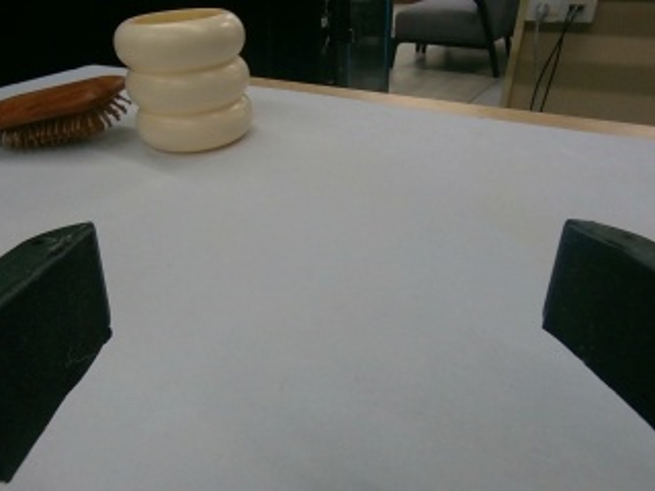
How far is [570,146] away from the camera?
1.158ft

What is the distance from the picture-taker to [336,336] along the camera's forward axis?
19.2cm

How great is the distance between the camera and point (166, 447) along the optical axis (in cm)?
14.9

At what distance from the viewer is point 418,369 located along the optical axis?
0.18 meters

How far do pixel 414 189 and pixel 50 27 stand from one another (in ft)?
4.35

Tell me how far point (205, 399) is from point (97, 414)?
0.04 meters

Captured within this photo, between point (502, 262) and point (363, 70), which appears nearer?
point (502, 262)

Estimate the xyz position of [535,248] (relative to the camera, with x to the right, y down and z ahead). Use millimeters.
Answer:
(109, 2, 242)

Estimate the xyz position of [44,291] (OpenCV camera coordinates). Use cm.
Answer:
(-4.4, 0.7, 6.5)

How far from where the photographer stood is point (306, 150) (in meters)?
0.36

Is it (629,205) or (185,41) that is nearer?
(629,205)

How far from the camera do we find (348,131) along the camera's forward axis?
0.40m

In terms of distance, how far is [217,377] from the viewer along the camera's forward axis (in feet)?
0.57

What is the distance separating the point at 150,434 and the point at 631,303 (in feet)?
0.48

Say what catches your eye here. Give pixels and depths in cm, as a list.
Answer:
- brush (33, 113): 35.0 cm

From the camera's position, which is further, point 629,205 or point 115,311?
point 629,205

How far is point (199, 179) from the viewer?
12.83 inches

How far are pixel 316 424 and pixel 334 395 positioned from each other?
14 mm
